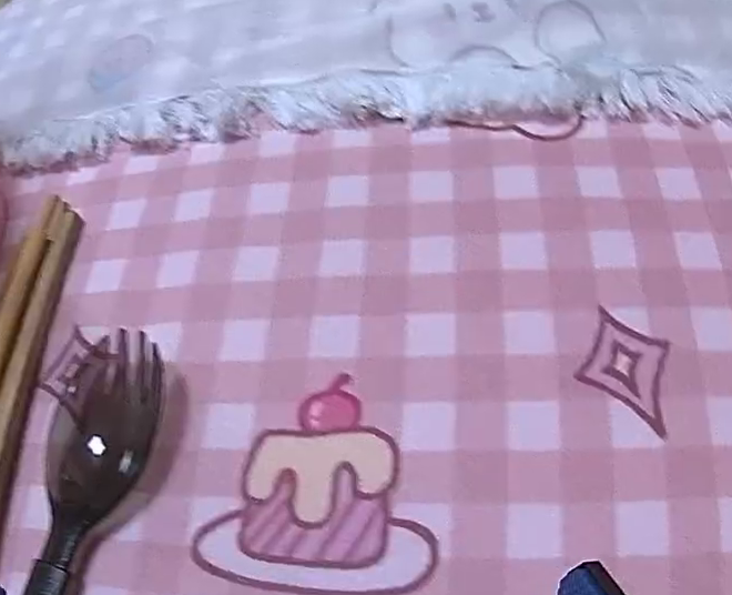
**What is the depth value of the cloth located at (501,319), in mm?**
about 169 millimeters

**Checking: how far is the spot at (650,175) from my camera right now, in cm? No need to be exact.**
about 19 centimeters

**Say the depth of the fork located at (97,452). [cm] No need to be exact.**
about 16 centimeters

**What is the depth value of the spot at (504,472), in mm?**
about 147 millimeters

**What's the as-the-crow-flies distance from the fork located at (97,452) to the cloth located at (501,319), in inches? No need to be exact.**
about 4 inches

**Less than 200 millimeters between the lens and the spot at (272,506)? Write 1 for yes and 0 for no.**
1

